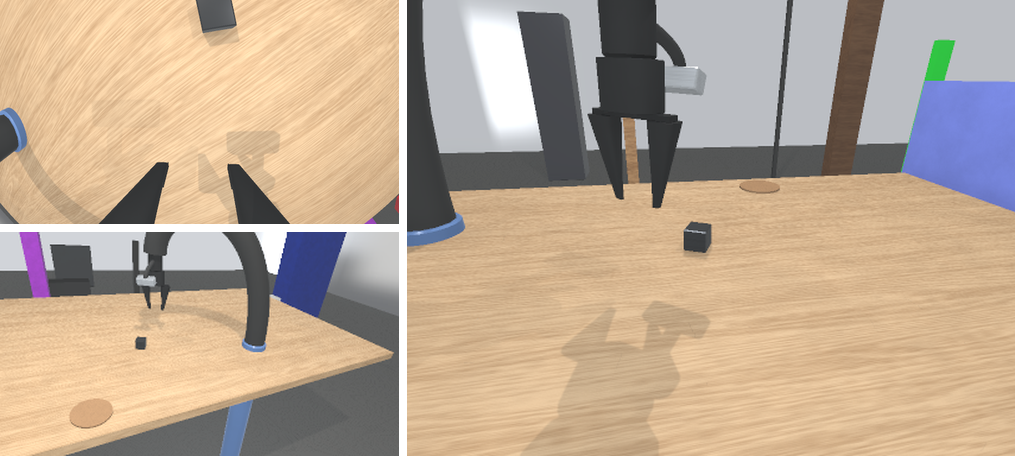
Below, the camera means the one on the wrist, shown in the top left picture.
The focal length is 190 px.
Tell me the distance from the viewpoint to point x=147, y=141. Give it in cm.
Roughly 24.0 cm from the viewpoint.

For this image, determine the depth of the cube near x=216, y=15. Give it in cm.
Somewhere near 15.7 cm.

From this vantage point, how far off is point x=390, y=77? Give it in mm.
About 191 mm from the camera.

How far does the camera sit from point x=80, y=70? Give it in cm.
21.0 cm or so.

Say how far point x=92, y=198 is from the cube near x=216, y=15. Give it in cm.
35.5 cm

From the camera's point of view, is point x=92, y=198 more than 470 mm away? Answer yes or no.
No.

